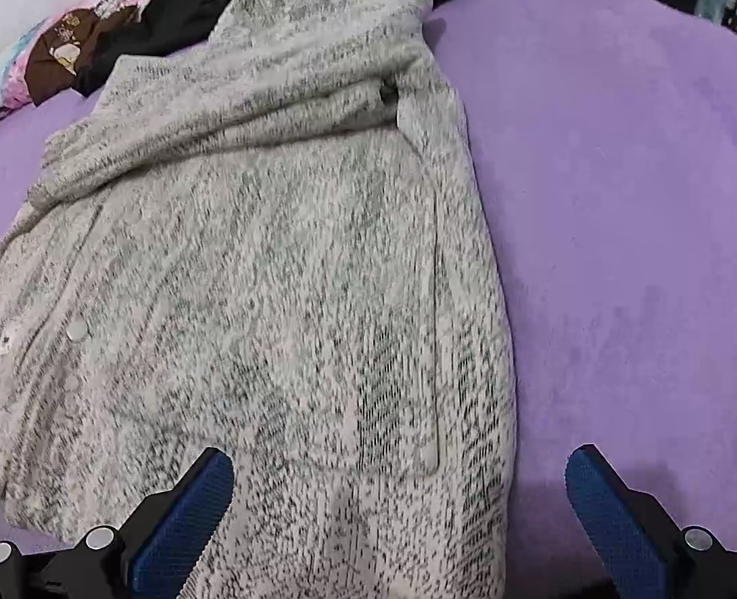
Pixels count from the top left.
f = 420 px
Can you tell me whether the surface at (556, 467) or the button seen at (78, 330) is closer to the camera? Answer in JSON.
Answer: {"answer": "surface at (556, 467)"}
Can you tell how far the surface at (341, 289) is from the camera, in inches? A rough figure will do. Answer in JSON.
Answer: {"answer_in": 9}
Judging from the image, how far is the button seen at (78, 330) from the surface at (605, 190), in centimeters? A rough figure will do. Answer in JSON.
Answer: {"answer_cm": 36}
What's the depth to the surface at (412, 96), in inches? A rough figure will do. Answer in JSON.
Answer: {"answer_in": 11}
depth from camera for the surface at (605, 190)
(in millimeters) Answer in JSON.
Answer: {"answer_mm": 223}
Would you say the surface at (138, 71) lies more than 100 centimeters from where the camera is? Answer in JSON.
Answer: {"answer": false}
